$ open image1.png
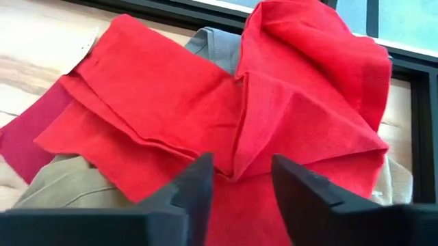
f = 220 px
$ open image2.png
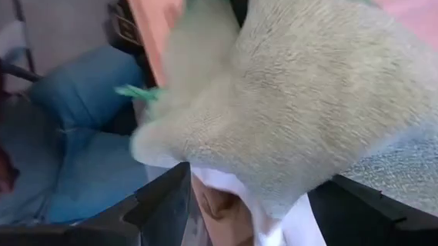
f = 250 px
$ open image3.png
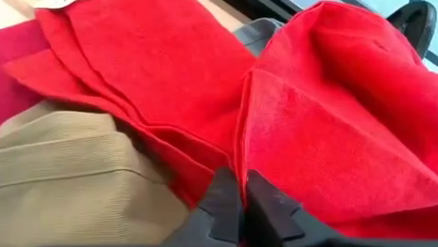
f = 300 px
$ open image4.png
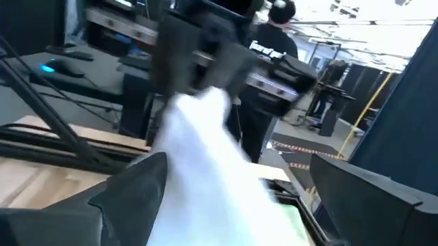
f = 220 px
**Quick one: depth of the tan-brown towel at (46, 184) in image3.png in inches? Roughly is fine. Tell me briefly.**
About 5 inches from the camera.

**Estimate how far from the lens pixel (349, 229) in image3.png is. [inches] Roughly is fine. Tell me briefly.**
It's roughly 5 inches from the lens.

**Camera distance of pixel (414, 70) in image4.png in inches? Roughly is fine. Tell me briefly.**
About 56 inches from the camera.

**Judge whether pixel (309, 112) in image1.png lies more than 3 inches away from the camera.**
yes

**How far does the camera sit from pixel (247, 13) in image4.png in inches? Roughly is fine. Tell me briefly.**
The depth is 7 inches.

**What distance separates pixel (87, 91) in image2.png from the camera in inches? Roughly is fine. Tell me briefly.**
I'd say 33 inches.

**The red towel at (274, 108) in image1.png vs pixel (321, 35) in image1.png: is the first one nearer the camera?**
yes

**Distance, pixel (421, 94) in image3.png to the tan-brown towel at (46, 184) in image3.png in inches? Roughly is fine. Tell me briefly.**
approx 7 inches

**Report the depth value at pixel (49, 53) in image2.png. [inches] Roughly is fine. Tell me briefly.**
I'd estimate 79 inches.

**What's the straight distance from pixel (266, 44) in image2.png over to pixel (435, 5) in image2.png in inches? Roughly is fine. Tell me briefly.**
It comes to 11 inches.

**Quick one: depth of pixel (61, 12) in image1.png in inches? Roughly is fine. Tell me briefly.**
The camera is 9 inches from pixel (61, 12) in image1.png.

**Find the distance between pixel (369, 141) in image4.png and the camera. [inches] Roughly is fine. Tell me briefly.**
I'd say 64 inches.

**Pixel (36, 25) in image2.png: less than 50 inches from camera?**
no

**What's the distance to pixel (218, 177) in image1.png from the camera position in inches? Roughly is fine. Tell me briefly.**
Somewhere near 5 inches.

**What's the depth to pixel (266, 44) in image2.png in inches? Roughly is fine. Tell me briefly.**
Roughly 4 inches.

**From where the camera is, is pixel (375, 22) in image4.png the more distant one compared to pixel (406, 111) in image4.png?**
yes

